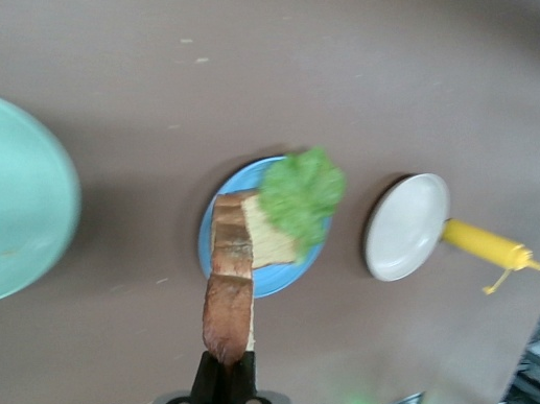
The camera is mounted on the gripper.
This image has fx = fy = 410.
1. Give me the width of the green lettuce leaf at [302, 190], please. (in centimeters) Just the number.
12.1
